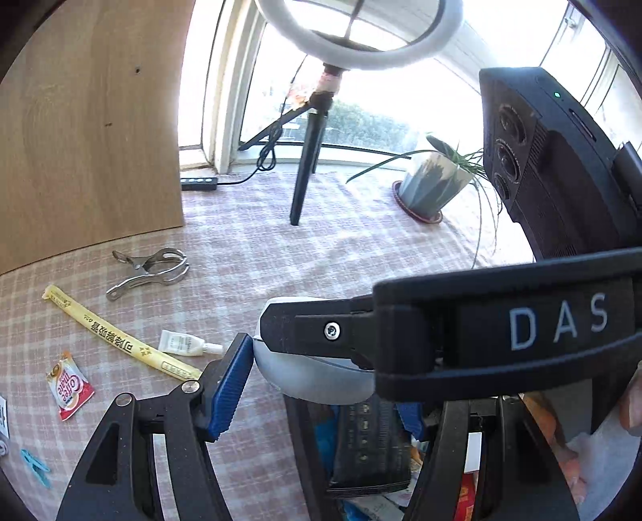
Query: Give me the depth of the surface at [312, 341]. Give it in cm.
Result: Around 7.4 centimetres.
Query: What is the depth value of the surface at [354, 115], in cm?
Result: The camera is 44.0 centimetres from the surface at [354, 115].
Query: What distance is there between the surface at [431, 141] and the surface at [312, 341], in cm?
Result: Looks like 48.4 centimetres.
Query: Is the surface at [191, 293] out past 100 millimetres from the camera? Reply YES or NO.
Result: YES
